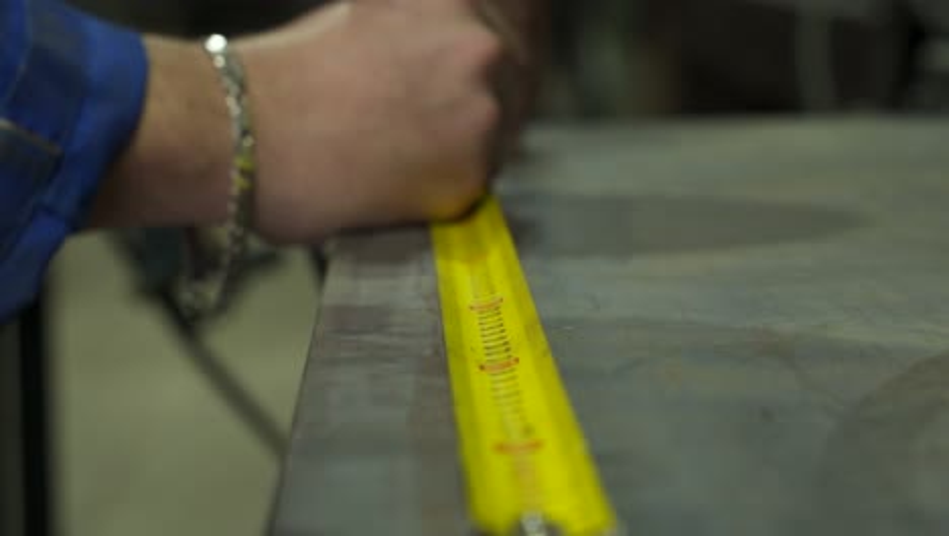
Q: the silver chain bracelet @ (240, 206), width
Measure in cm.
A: 0.7 centimeters wide.
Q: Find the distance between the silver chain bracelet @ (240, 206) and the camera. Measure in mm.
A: It's roughly 446 millimeters from the lens.
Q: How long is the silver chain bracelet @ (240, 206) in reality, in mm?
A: I'd put the silver chain bracelet @ (240, 206) at 83 millimeters.
